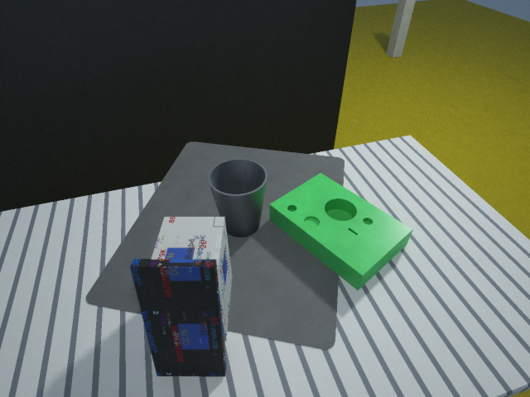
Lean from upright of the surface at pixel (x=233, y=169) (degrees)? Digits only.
8
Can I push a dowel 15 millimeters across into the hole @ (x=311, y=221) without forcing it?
Yep
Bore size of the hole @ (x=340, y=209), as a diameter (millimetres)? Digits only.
52
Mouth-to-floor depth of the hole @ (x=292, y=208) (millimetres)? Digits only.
11
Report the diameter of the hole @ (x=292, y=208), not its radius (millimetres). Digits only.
16
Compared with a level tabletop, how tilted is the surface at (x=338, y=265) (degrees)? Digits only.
90
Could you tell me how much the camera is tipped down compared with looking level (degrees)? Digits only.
43
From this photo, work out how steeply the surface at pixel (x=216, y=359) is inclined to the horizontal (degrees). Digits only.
76
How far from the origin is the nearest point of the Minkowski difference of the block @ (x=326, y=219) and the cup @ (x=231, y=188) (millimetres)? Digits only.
13
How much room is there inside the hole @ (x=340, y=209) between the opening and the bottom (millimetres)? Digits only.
25
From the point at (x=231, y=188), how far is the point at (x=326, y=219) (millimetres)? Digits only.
164
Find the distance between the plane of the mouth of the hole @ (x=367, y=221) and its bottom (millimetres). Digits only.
7
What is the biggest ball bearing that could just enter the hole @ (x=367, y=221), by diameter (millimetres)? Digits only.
15
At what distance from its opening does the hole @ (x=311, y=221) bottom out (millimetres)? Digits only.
5
